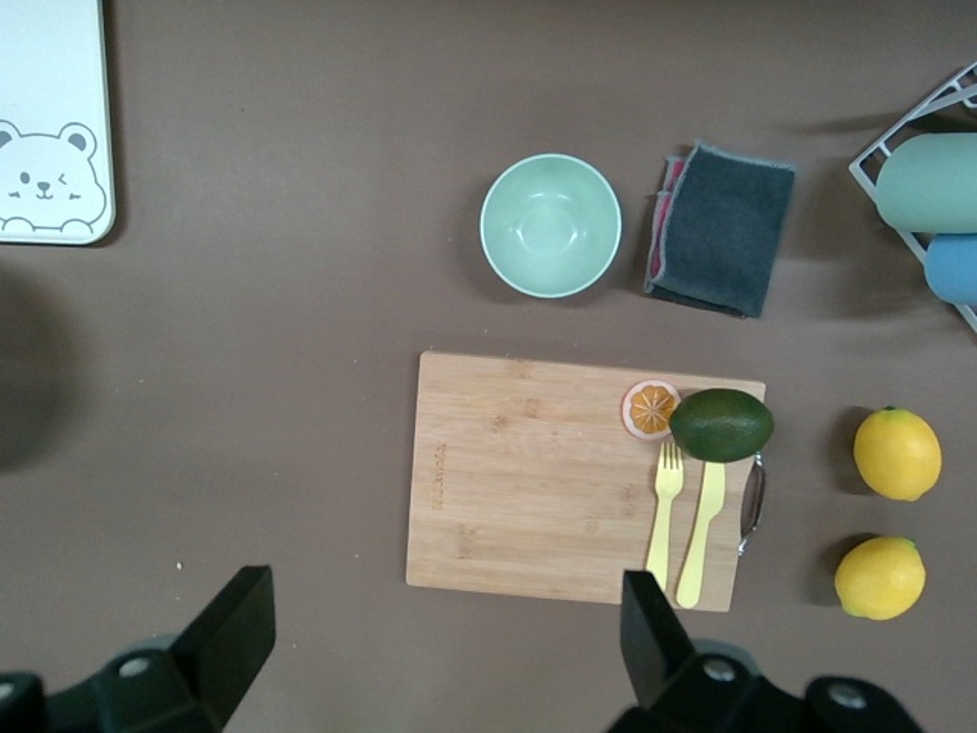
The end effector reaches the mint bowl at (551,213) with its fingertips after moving 2.7 inches right, 6.2 inches up and 15.5 inches forward.
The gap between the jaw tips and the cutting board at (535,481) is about 16.5 inches.
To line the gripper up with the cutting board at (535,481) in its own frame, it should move 2.2 inches right and 3.8 inches down.
